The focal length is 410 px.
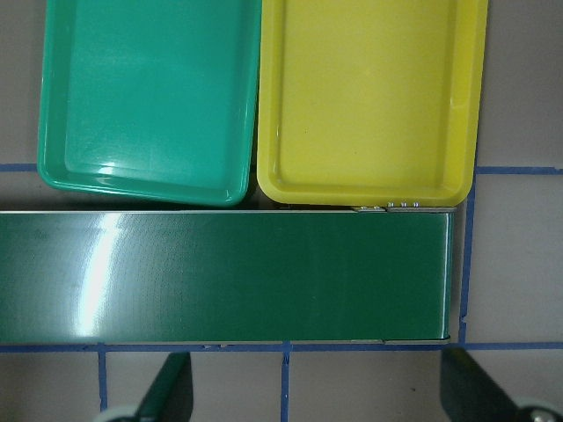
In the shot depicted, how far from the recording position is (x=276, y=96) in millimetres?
500

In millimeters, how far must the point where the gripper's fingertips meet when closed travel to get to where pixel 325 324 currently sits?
323

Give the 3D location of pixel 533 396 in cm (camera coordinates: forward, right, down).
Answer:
(57.1, 35.2, 26.2)

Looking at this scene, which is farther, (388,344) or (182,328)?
(388,344)

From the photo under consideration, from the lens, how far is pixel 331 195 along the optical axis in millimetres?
498

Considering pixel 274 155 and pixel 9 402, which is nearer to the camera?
pixel 274 155

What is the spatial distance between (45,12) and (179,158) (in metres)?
0.237

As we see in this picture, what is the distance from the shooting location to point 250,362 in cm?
55.2

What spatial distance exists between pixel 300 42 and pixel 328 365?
0.422m

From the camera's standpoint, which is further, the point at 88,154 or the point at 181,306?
the point at 88,154

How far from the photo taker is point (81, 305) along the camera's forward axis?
1.519 feet

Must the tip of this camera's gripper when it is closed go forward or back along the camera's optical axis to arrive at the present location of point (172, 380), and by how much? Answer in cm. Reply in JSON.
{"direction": "back", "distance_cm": 3.6}

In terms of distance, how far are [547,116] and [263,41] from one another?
14.72 inches

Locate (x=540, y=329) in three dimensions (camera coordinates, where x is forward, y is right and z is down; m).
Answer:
(0.559, 0.353, 0.162)

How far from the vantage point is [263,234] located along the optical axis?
1.507 ft

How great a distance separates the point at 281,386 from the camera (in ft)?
1.828

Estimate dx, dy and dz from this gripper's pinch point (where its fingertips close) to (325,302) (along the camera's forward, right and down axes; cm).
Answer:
(31.0, 3.7, 4.8)

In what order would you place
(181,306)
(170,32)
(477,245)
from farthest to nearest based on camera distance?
(477,245)
(170,32)
(181,306)

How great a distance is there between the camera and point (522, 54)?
514 mm

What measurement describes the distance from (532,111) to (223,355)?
1.691 feet

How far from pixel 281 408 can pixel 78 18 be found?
22.26 inches

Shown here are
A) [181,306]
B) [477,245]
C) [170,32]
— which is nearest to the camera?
[181,306]

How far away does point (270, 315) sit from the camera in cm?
47.0

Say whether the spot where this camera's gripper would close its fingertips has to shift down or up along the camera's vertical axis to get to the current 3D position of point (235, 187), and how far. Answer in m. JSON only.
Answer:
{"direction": "up", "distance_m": 0.086}

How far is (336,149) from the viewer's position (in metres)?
0.520

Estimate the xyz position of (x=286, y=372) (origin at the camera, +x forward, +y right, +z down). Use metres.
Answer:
(0.555, 0.004, 0.219)

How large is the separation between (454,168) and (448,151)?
2.3 centimetres
